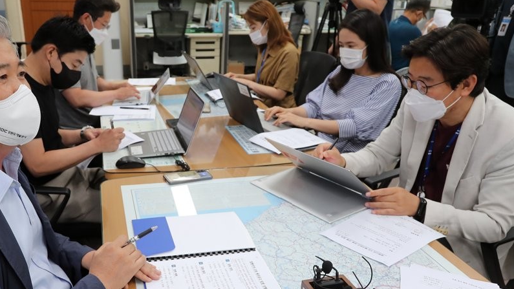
**How far does the spiral-bound notebook lie from the point of view of this shot?**
around 1.23m

**Which one is more distant from the lens: the silver laptop seen at 317,185 or the camera tripod?**
the camera tripod

**Now determine: the person holding pen seen at 350,88 or the surface at 470,121, which is farther from the camera?**
the person holding pen seen at 350,88

**Please report the distance between the lens and the surface at 352,209.**
around 1.47m

**When you look at this photo, can you tell me which of the two, the surface at 63,101 or the surface at 265,281, is positioned farther away from the camera that took it?**
the surface at 63,101

